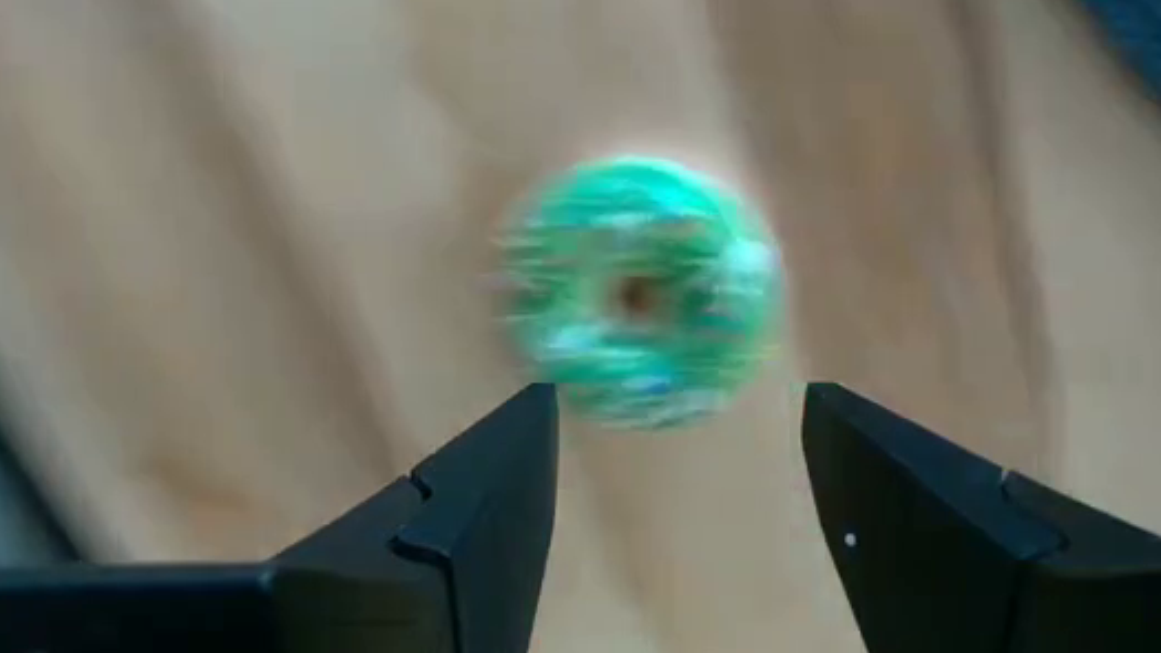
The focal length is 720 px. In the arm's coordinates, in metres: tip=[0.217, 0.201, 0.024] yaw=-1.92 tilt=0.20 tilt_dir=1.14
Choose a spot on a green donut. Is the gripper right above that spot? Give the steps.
Green donut: pixel (640, 319)
Going straight down, the gripper lands at: (711, 325)
Offset right in the image ≈ -0.012 m
Offset up in the image ≈ 0.005 m
Image right, in the arm's axes = (cos(yaw), sin(yaw)) = (cos(-1.92), sin(-1.92)) = (-0.342, -0.940)
Image up, in the arm's axes = (-sin(yaw), cos(yaw)) = (0.940, -0.342)
Move = offset right · image right + offset up · image up = -0.012 · (-0.342, -0.940) + 0.005 · (0.940, -0.342) = (0.009, 0.010) m
New position = tip + move = (0.217, 0.201) + (0.009, 0.010) = (0.226, 0.211) m
Length of the move = √(0.009² + 0.010²) = 0.013 m
Lined up (within 0.02 m)? 0.013 < 0.02, so yes
